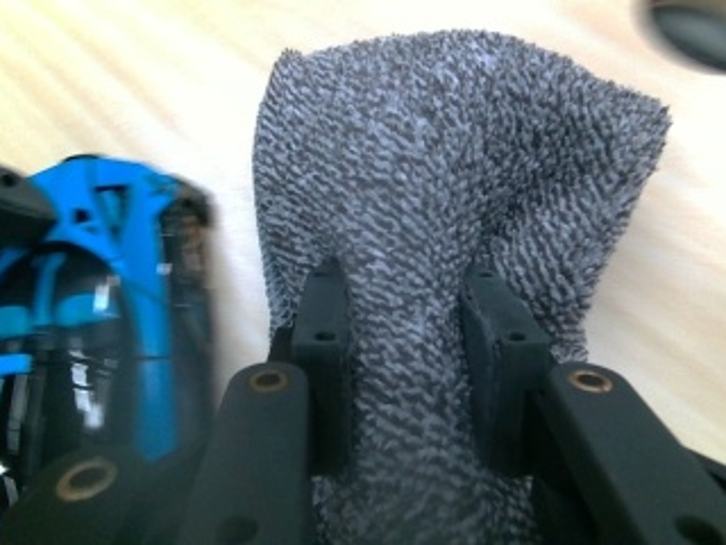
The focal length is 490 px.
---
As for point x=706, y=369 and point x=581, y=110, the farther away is point x=706, y=369.
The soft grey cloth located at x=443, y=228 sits 79 mm from the camera.
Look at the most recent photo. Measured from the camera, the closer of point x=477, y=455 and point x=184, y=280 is point x=477, y=455.
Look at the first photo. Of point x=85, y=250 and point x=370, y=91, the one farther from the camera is point x=85, y=250.
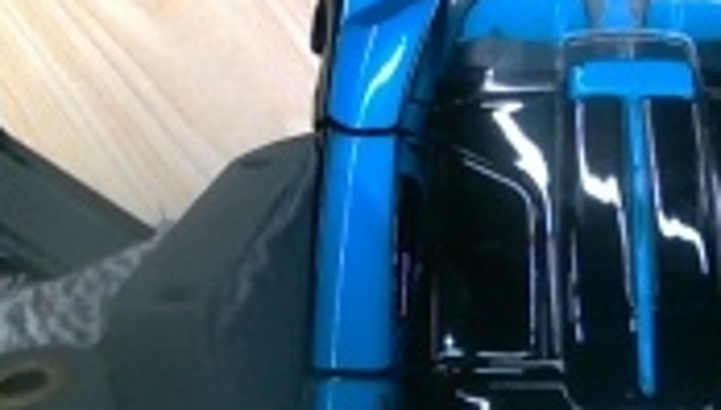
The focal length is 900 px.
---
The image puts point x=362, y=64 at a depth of 86 mm.
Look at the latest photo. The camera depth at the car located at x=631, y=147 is 76 mm.
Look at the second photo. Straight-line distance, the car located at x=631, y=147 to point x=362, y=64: 27 mm.
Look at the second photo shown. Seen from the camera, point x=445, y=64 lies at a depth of 83 mm.
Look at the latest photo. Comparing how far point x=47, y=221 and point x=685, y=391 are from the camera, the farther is point x=47, y=221.
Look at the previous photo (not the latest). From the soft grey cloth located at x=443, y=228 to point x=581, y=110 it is 35 mm.
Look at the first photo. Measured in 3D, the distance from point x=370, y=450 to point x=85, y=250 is 87 mm.
